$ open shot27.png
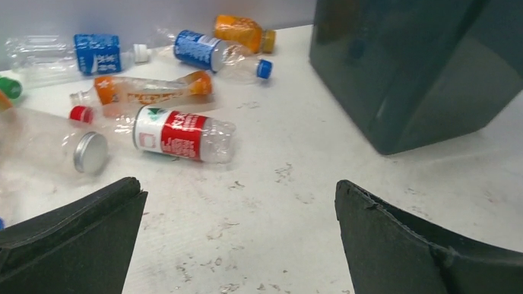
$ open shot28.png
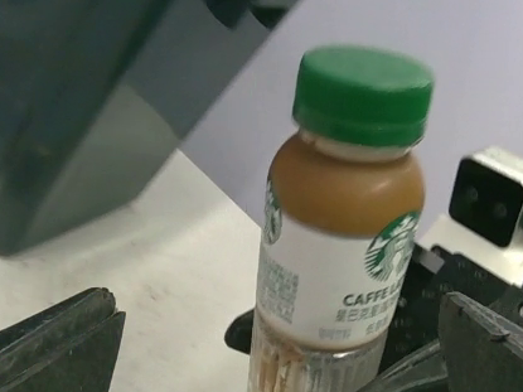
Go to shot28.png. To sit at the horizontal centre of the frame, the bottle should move left.
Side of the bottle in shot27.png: left.
